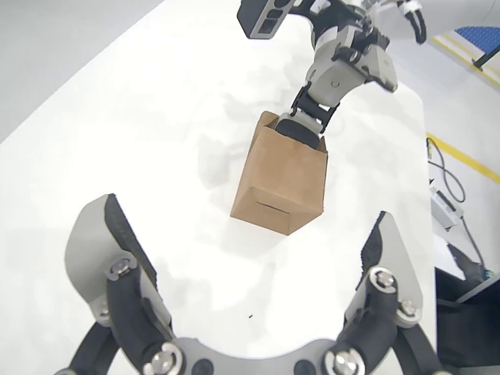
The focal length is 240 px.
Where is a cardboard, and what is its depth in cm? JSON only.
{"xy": [281, 191], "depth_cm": 23.7}
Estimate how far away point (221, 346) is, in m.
0.235
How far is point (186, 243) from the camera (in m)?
0.264
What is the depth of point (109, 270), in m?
0.078
